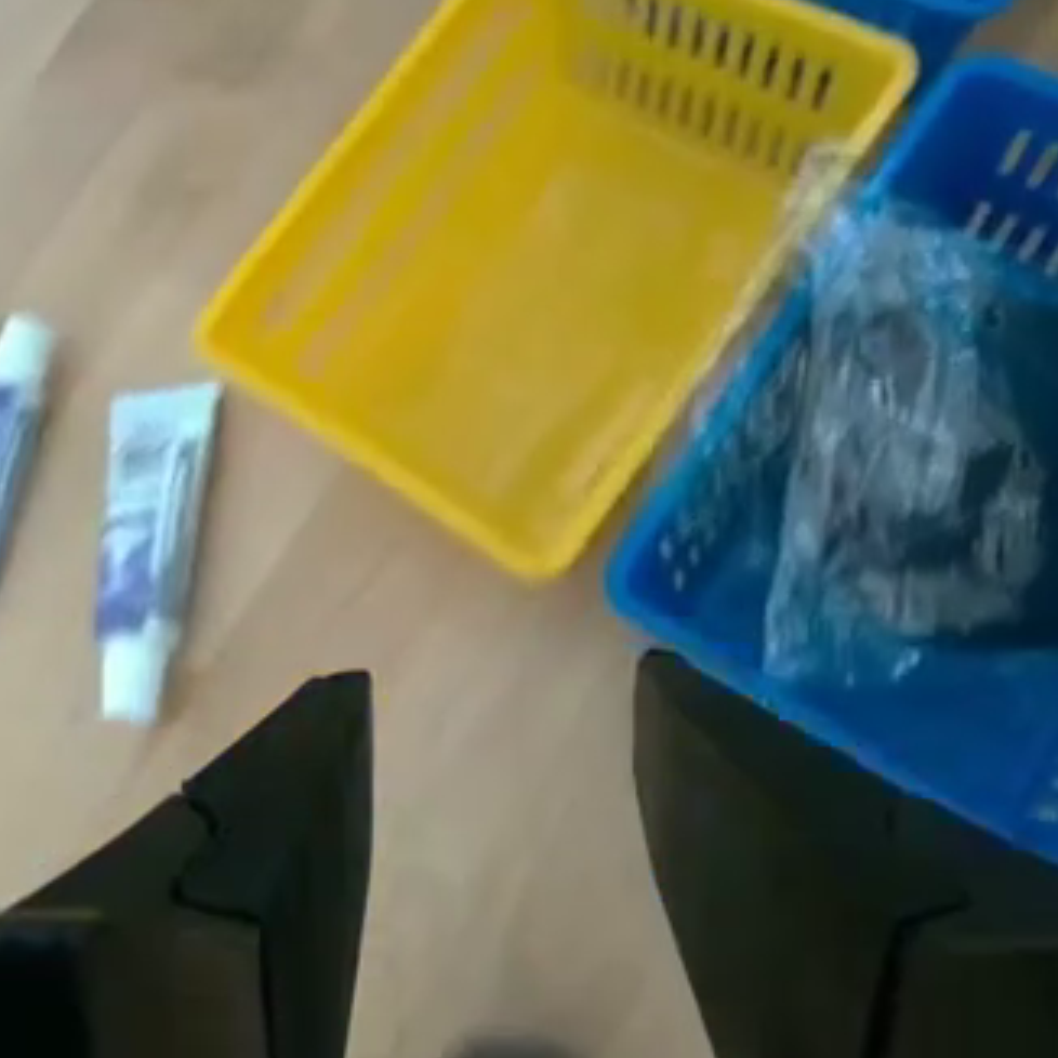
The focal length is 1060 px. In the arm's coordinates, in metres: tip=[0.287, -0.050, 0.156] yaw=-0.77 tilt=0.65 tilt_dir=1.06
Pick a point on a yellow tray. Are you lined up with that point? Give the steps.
Yellow tray: at (478, 306)
Going straight down, the gripper lands at: (569, 762)
Error right in the image: about -0.021 m
Error up in the image: about 0.130 m
Image right, in the arm's axes = (cos(yaw), sin(yaw)) = (cos(-0.77), sin(-0.77)) = (0.718, -0.696)
Image up, in the arm's axes = (-sin(yaw), cos(yaw)) = (0.696, 0.718)
Move = error right * image right + error up * image up = -0.021 * (0.718, -0.696) + 0.130 * (0.696, 0.718) = (0.075, 0.108) m
Goal = tip + move = (0.287, -0.050) + (0.075, 0.108) = (0.362, 0.058) m
Length of the move = sqrt(0.075^2 + 0.108^2) = 0.131 m
Lined up (within 0.02 m)? 0.131 >= 0.02, so no
